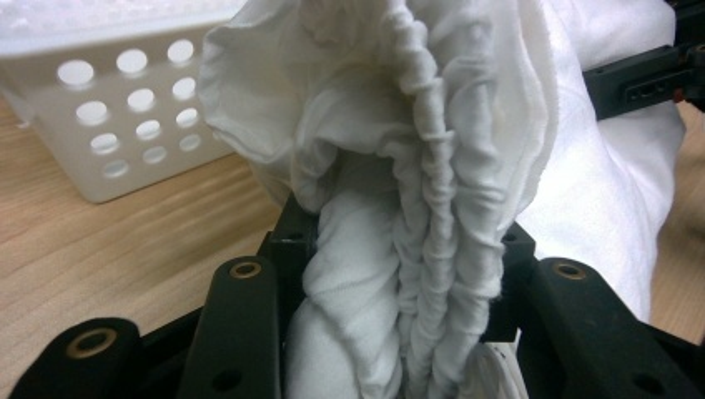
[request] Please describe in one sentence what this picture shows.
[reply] A black gripper holds a bunched white fabric item with gathered edges above a wood-grain surface, with a perforated pale container and another robotic arm or gripper in the background.
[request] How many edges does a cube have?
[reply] A cube has twelve edges.
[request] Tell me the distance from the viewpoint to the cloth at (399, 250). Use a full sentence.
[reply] The distance from the camera to the cloth at (399, 250) comes out to 3 inches.
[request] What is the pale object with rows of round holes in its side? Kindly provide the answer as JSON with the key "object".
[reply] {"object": "basket"}
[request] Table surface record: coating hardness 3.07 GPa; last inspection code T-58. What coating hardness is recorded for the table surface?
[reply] 3.07 GPa
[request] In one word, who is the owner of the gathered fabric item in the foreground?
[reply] Unknown
